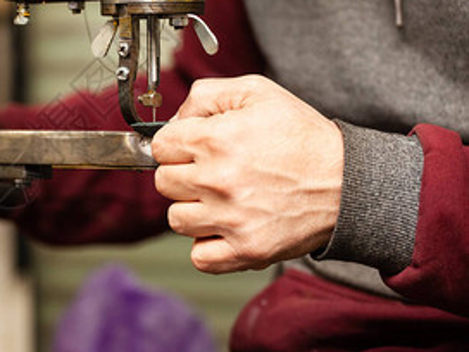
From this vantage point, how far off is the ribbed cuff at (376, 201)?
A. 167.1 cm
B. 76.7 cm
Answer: B. 76.7 cm
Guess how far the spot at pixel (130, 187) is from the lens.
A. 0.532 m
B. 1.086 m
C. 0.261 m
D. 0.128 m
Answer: B. 1.086 m
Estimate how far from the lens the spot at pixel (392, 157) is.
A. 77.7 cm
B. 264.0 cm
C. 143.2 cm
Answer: A. 77.7 cm
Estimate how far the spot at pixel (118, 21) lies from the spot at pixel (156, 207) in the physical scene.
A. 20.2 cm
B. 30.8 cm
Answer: B. 30.8 cm
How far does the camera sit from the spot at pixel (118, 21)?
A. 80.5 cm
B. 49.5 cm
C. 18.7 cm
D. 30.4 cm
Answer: A. 80.5 cm
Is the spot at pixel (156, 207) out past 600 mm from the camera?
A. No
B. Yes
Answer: B. Yes
